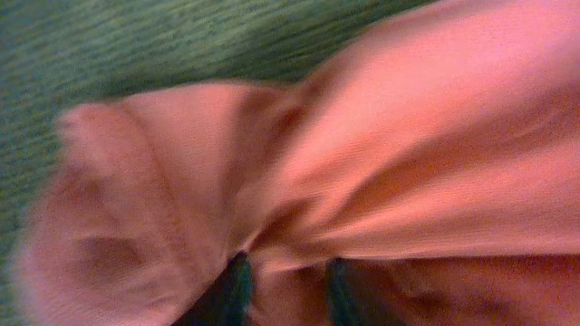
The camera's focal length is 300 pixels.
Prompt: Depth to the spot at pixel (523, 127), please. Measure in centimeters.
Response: 9.1cm.

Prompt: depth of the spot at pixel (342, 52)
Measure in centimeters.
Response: 9.2cm.

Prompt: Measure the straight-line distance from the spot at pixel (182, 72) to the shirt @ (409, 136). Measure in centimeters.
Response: 7.6cm.

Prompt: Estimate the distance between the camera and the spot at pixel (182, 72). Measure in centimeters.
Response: 9.7cm.

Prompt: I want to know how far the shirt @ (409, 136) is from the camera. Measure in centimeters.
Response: 9.1cm.

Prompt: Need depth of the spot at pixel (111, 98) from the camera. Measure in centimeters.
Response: 9.9cm.

